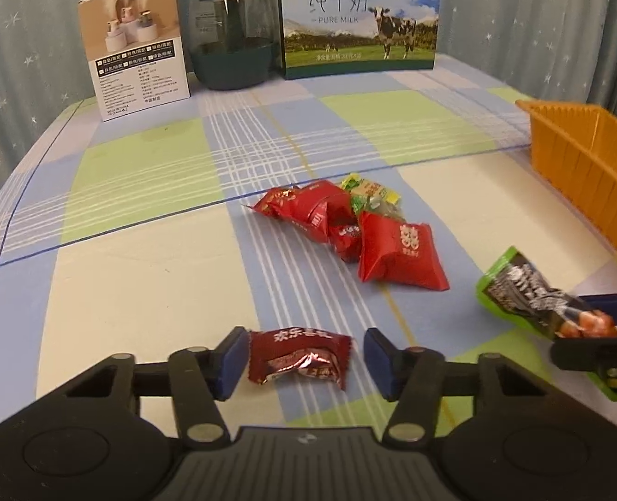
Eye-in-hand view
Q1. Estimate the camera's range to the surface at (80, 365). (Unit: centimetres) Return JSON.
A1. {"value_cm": 16.3}

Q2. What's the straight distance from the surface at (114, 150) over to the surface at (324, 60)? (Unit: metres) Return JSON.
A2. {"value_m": 0.323}

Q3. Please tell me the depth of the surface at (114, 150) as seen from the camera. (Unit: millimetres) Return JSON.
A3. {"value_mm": 333}

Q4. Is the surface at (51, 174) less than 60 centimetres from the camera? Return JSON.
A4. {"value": true}

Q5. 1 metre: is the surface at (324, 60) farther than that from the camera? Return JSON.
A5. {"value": false}

